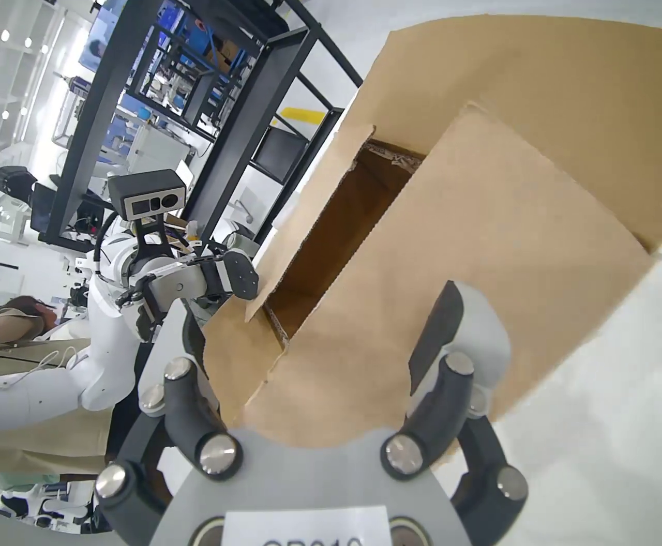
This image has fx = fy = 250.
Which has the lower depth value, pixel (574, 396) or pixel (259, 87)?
pixel (574, 396)

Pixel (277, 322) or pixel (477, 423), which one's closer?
pixel (477, 423)

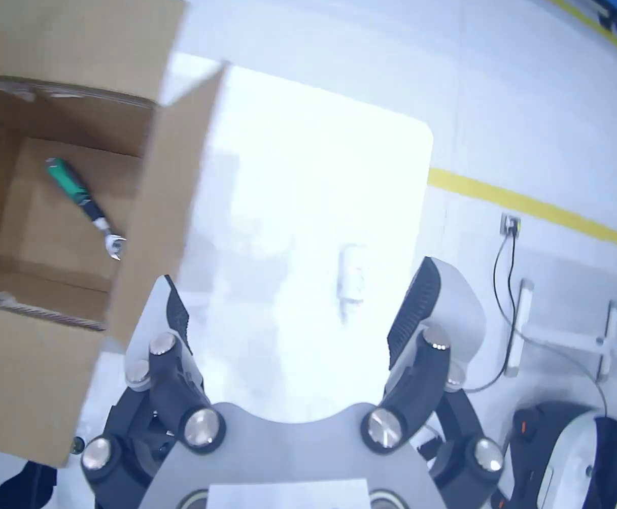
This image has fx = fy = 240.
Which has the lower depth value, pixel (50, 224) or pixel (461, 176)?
pixel (50, 224)

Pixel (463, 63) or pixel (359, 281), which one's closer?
pixel (359, 281)

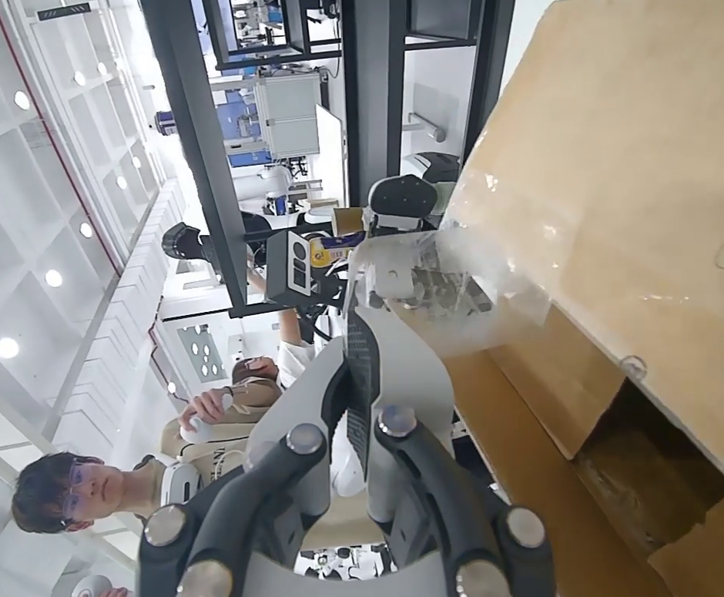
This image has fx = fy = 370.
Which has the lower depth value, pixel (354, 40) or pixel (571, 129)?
pixel (571, 129)

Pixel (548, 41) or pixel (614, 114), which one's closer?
pixel (614, 114)

